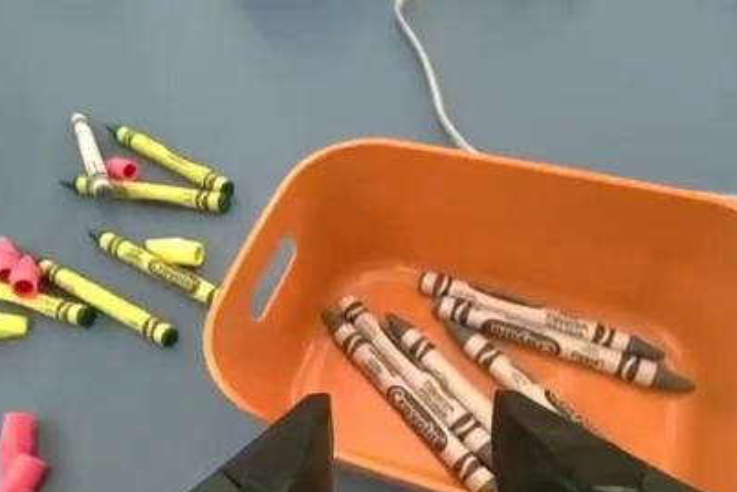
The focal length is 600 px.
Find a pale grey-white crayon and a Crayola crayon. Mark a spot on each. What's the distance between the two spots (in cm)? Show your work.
Pale grey-white crayon: pixel (626, 366), depth ≈ 20.6 cm
Crayola crayon: pixel (65, 278), depth ≈ 25.8 cm
Offset across the image ≈ 22.2 cm
Depth offset = 25.8 - 20.6 = 5.2 cm
Straight-line distance = √(offset across the image² + depth offset²) = √(22.2² + 5.2²) = 22.8 cm
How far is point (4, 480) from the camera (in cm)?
20.9
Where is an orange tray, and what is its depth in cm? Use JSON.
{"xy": [635, 254], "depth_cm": 19.8}
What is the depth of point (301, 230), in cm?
21.0
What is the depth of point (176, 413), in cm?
22.4
